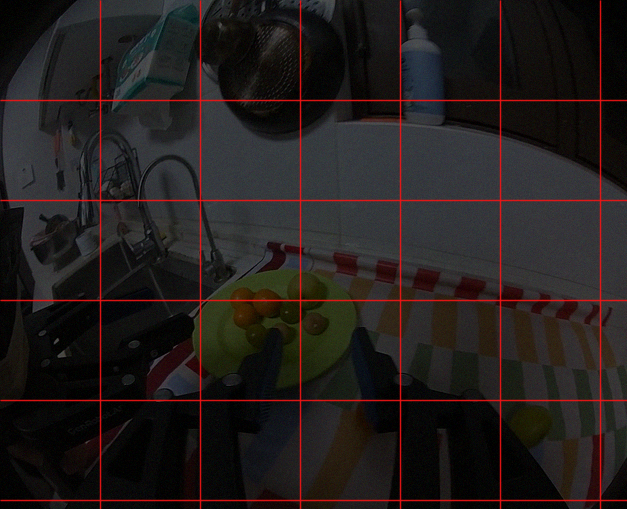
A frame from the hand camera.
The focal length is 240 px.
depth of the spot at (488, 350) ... 9.5 inches
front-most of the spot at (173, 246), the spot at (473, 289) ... the spot at (473, 289)
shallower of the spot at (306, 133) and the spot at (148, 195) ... the spot at (306, 133)
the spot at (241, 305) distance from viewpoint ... 12.4 inches
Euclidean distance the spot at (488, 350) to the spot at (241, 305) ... 13.3 inches
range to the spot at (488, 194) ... 10.2 inches
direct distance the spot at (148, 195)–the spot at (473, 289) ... 35.1 inches
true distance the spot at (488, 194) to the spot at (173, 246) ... 28.4 inches
